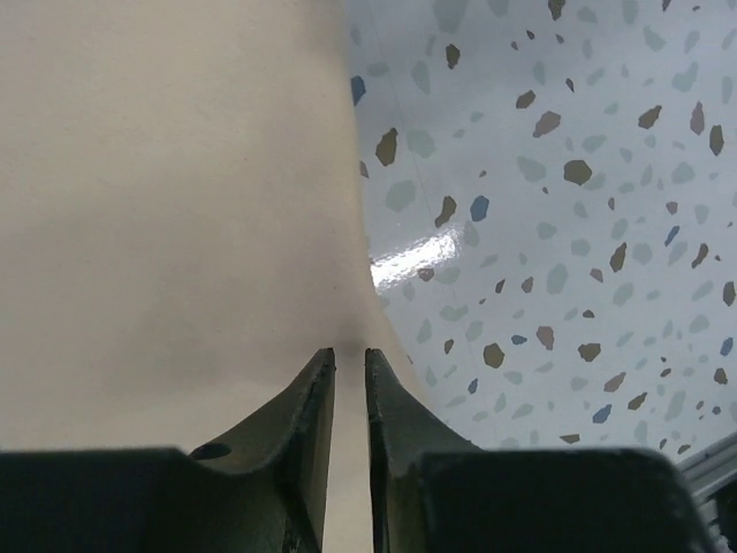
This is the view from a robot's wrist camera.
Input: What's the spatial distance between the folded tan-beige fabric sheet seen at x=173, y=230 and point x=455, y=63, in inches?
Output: 6.8 in.
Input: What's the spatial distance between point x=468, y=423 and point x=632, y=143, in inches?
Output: 8.5 in.
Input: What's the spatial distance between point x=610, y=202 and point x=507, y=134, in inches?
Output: 3.6 in.
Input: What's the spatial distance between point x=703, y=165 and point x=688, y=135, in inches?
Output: 1.0 in.
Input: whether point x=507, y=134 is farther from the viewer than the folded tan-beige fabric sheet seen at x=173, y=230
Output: Yes.
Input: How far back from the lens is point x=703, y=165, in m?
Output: 0.309 m.
